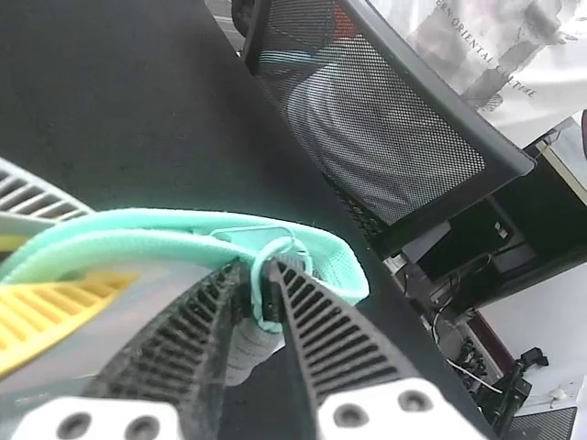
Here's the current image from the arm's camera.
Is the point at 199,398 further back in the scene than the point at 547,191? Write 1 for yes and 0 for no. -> 0
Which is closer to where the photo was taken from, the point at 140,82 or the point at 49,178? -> the point at 49,178
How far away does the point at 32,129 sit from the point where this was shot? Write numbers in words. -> thirty-six centimetres
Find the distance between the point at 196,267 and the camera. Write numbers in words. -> fourteen centimetres
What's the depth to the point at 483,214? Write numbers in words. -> one hundred twenty-three centimetres
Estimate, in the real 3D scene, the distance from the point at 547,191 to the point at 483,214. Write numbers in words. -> eighteen centimetres
